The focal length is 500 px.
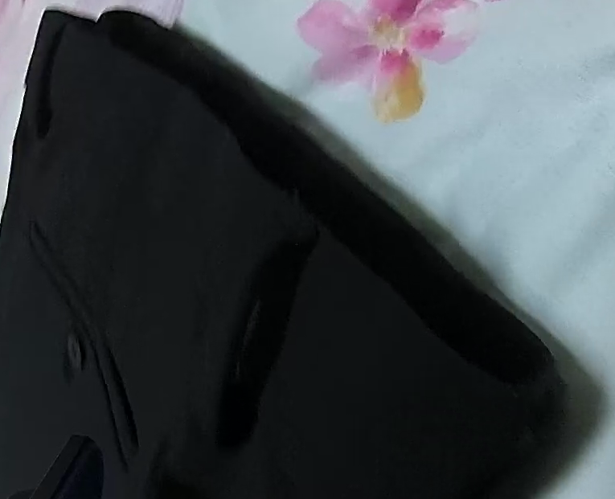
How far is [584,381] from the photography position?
0.247 ft

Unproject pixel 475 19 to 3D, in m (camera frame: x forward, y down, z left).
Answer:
(0.099, -0.052, -0.038)

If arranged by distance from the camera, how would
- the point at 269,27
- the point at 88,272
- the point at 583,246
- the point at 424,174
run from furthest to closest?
the point at 88,272, the point at 269,27, the point at 424,174, the point at 583,246

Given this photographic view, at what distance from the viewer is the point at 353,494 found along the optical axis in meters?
0.092

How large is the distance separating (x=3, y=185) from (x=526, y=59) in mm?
390

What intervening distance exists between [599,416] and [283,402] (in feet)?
0.223

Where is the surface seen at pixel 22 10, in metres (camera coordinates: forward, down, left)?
(0.424, -0.268, 0.292)

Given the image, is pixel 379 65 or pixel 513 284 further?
pixel 379 65

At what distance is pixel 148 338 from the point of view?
0.149m

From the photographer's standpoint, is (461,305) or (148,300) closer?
(461,305)

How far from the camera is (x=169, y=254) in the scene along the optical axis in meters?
0.147

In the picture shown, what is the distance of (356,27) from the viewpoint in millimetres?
123

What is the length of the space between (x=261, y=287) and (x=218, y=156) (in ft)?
0.136

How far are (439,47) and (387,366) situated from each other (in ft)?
0.235

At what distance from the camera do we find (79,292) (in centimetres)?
18.4

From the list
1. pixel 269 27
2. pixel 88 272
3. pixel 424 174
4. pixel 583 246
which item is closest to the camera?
pixel 583 246

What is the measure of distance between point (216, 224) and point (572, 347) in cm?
9.3

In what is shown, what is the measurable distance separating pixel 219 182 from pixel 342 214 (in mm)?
40

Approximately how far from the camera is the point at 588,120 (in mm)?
78

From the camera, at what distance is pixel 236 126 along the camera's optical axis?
134 mm

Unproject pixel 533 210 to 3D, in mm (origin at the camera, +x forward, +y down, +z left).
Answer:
(84, -8, -41)

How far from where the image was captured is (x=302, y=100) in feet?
0.440

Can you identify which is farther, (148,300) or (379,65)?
(148,300)
